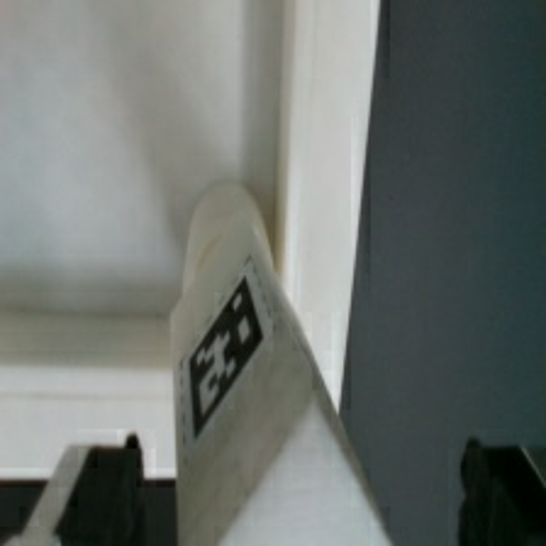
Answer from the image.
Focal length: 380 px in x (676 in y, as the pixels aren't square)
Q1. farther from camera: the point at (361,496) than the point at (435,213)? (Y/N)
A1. N

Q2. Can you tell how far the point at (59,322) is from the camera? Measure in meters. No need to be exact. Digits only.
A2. 0.15

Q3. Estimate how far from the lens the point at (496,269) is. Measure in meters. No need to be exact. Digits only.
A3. 0.19

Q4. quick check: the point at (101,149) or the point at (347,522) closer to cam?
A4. point at (347,522)

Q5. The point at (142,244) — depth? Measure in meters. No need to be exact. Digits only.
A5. 0.16

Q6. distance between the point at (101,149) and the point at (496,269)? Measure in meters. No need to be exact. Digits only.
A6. 0.18

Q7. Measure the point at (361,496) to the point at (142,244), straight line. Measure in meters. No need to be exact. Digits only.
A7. 0.11

